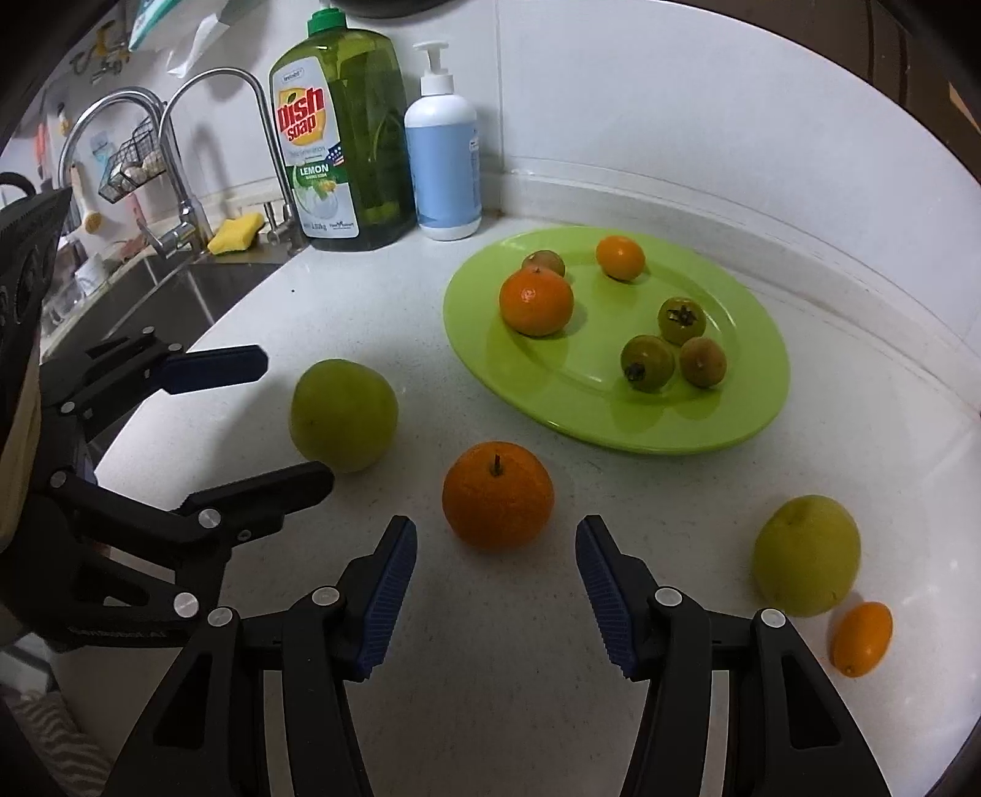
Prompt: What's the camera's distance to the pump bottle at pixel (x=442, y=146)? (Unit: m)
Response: Somewhere near 0.236 m.

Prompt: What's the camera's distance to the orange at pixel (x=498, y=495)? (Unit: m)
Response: Somewhere near 0.122 m.

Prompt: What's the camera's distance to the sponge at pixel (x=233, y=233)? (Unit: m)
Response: Somewhere near 0.389 m.

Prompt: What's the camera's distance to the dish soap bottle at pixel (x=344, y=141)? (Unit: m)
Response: Somewhere near 0.222 m.

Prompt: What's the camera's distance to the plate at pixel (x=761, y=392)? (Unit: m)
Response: Somewhere near 0.168 m.

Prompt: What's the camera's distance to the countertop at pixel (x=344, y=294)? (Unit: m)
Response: Somewhere near 0.265 m.

